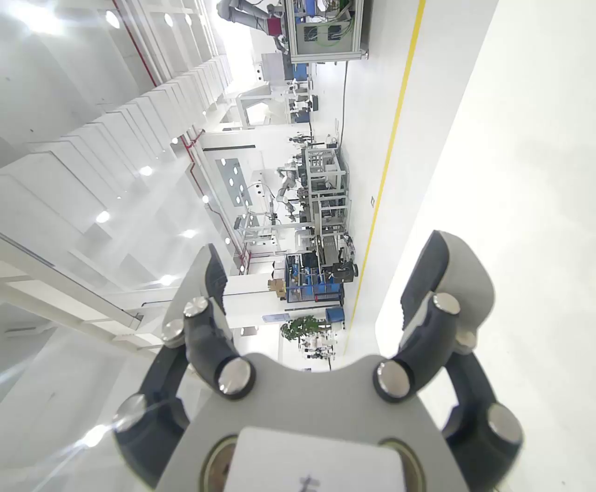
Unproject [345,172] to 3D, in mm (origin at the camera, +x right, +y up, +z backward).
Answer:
(567, 1118, -4008)

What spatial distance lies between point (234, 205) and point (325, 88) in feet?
16.077

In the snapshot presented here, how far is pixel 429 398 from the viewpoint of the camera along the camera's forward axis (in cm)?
44.4

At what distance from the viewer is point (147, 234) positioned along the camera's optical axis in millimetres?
5106

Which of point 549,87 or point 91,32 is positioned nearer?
point 549,87

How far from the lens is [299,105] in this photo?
680.3 centimetres

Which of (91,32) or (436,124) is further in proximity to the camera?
(91,32)

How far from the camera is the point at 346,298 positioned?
17.922 feet

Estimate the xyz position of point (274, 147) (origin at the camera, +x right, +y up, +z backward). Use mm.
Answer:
(-1367, 2731, -6842)

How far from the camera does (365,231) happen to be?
325.7 cm

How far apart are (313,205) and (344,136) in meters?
1.542

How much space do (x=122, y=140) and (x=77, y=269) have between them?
97.34 inches

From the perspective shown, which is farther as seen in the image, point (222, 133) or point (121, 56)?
point (222, 133)

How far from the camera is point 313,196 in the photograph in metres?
4.567

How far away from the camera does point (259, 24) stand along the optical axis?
2.601 meters

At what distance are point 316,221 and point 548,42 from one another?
176.80 inches

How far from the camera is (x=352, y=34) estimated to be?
238.1 cm
